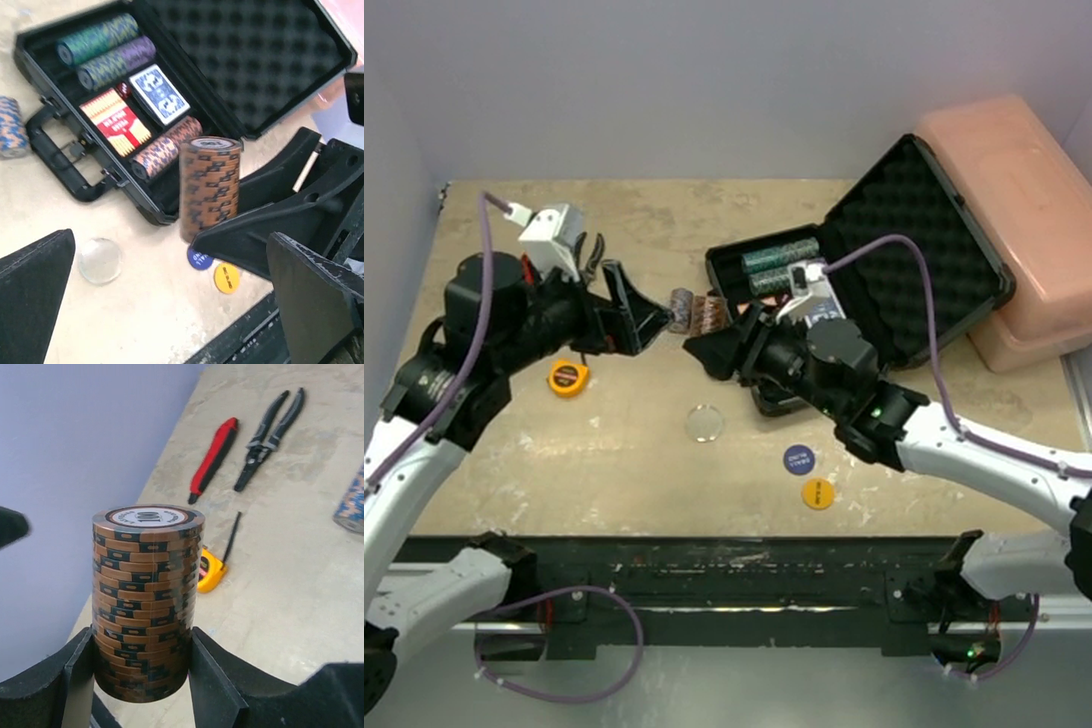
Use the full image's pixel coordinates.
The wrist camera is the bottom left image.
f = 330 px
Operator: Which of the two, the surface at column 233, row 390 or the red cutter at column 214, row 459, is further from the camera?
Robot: the surface at column 233, row 390
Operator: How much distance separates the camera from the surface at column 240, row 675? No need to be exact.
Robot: 8 cm
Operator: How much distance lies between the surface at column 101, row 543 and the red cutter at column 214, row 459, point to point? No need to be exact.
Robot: 48 cm
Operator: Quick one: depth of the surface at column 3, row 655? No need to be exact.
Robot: 62 cm
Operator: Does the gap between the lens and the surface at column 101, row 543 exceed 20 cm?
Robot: nope
